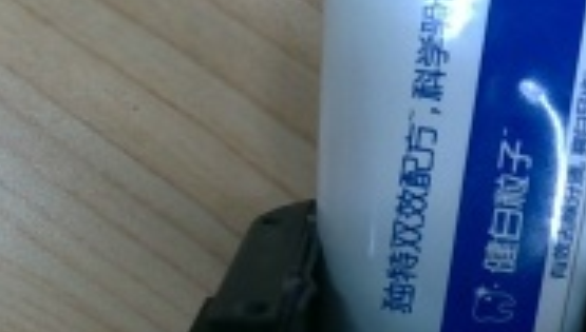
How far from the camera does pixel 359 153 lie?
0.07m

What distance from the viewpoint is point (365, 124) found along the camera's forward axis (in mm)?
69

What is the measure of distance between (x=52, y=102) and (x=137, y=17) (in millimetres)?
19

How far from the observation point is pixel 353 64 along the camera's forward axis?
0.07 metres

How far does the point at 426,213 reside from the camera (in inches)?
2.68

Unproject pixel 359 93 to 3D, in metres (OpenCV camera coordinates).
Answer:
(0.007, -0.007, 0.069)

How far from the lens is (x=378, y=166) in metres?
0.07

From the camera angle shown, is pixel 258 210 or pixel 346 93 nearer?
pixel 346 93

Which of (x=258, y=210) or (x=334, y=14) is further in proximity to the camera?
(x=258, y=210)

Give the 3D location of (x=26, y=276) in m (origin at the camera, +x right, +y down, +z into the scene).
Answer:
(-0.043, 0.018, 0.117)

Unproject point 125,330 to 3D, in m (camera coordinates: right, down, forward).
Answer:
(-0.027, 0.028, 0.117)

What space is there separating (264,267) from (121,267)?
45 millimetres

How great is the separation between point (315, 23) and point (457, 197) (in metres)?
0.05

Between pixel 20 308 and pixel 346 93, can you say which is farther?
pixel 20 308

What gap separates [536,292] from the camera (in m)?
0.07

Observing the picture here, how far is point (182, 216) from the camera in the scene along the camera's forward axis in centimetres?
11.2

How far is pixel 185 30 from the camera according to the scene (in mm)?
107

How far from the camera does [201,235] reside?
4.43 inches

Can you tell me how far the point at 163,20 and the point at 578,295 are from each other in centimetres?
7.1

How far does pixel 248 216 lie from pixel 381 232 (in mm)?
44
